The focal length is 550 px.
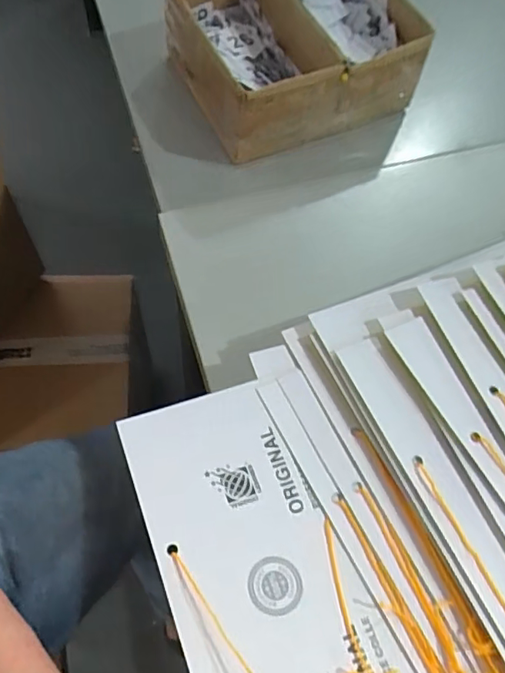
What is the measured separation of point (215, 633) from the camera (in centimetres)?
26.5

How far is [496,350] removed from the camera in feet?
1.071

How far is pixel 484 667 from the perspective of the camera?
261 millimetres

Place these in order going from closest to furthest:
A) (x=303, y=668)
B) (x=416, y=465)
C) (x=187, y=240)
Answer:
1. (x=303, y=668)
2. (x=416, y=465)
3. (x=187, y=240)

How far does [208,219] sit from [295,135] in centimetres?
10.0

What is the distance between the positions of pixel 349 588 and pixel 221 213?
0.940ft

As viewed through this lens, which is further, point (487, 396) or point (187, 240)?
point (187, 240)

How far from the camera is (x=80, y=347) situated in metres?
0.795

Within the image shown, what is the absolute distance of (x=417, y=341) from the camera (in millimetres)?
327

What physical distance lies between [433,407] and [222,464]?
122 mm

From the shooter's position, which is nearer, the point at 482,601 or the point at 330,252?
the point at 482,601

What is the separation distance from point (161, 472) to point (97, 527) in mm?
223

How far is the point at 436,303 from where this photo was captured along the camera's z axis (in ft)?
1.123

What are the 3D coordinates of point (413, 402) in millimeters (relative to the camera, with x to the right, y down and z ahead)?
(91, 38, 318)

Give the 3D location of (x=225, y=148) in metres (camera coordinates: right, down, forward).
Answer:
(-0.022, -0.150, 0.444)

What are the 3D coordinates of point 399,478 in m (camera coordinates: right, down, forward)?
(0.080, 0.078, 0.301)

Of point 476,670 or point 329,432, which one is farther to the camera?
point 329,432

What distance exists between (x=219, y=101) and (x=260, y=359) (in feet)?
0.670

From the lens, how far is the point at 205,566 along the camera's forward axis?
0.278 metres

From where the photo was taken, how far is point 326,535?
29.3 cm

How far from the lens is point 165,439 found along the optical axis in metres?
0.308

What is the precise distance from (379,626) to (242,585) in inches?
2.82

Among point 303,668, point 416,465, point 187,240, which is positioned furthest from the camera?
point 187,240
